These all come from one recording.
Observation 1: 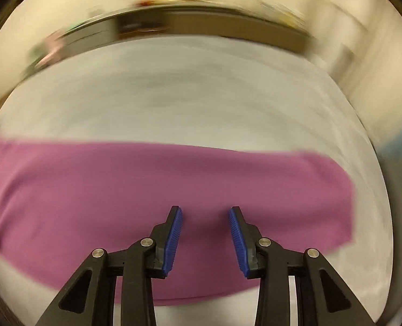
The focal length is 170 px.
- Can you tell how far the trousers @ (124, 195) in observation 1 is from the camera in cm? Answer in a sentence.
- The trousers @ (124, 195) in observation 1 is at a depth of 13.3 cm.
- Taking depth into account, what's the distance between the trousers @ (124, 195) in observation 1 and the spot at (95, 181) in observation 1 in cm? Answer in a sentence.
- The estimated distance from the spot at (95, 181) in observation 1 to the trousers @ (124, 195) in observation 1 is 3.6 cm.
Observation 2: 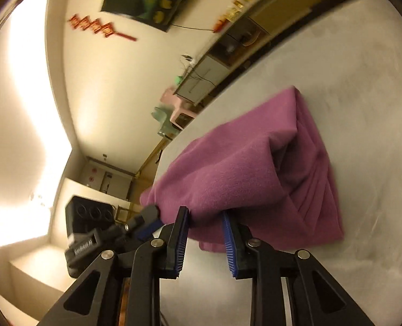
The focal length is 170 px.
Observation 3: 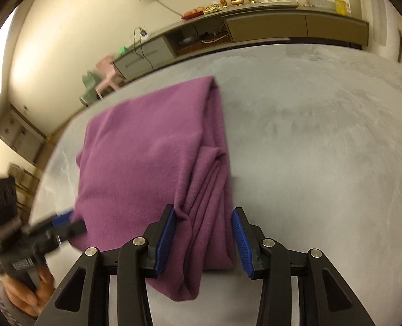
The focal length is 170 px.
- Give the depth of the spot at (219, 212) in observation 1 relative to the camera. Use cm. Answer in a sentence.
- The spot at (219, 212) in observation 1 is at a depth of 13.5 cm.
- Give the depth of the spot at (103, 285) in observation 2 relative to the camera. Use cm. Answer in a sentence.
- The spot at (103, 285) in observation 2 appears at a camera distance of 4.1 cm.
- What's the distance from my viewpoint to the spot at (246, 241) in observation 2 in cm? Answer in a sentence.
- The camera sees the spot at (246, 241) in observation 2 at a depth of 7.3 cm.
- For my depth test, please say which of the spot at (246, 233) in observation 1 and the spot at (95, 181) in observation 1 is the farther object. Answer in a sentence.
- Between the spot at (95, 181) in observation 1 and the spot at (246, 233) in observation 1, the one that lies farther from the camera is the spot at (95, 181) in observation 1.
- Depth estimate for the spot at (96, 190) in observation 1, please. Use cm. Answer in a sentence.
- From the look of it, the spot at (96, 190) in observation 1 is 13.2 cm from the camera.
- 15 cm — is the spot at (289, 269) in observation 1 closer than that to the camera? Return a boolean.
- true
